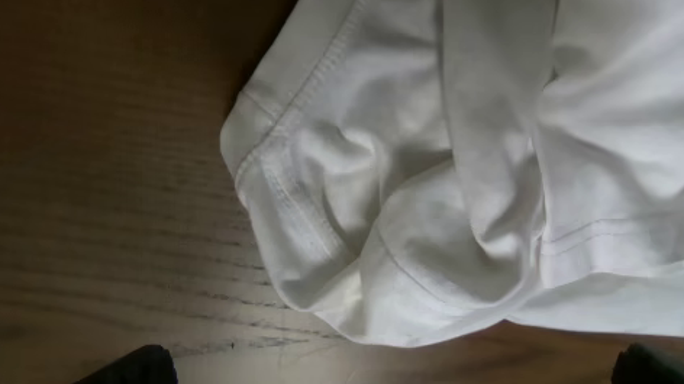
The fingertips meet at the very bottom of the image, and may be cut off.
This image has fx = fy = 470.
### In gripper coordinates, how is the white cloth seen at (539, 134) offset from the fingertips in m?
0.055 m right, 0.017 m up and 0.102 m forward, relative to the hand.

